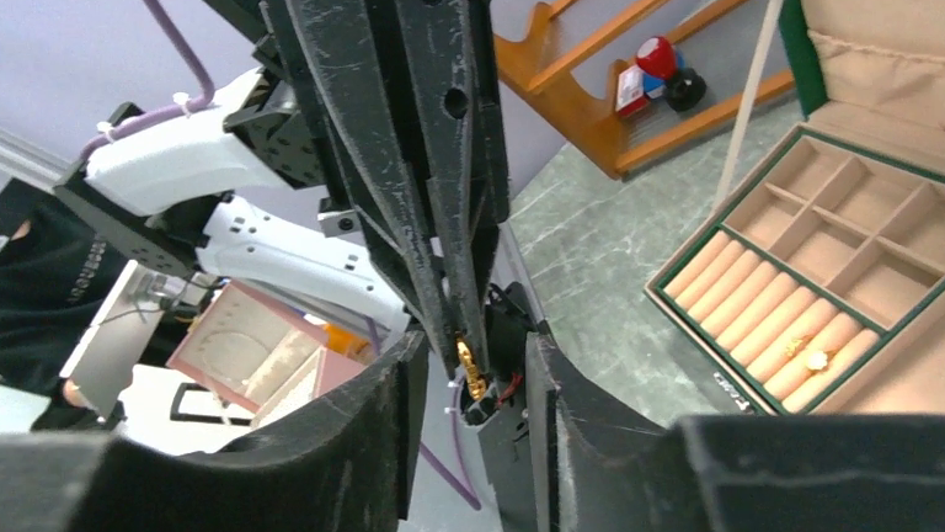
What's the distance from the claw tips to the green jewelry box near [834, 286]? -> 0.269 metres
What forward distance along the gripper's axis separates the fingertips from the lid near [896, 43]? -> 0.208 metres
Before grasping the lid near [896, 43], should you move the gripper right? -> yes
